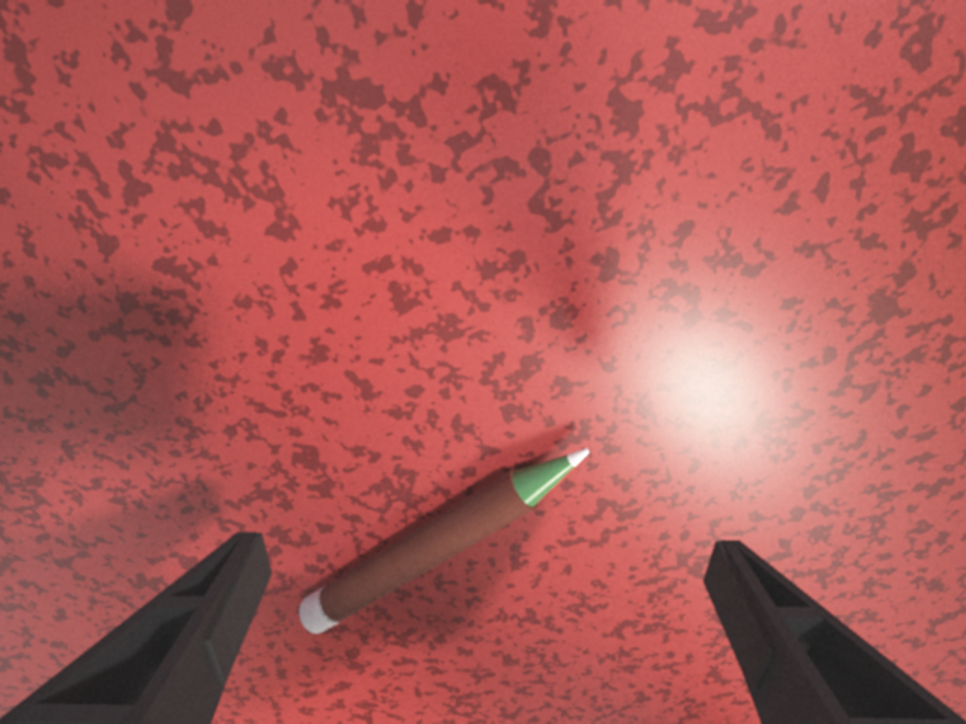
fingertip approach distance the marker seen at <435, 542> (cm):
3.0
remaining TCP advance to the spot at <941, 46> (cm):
3.6
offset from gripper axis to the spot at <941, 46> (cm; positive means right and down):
7.4, -8.0
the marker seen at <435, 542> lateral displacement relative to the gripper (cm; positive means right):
-1.3
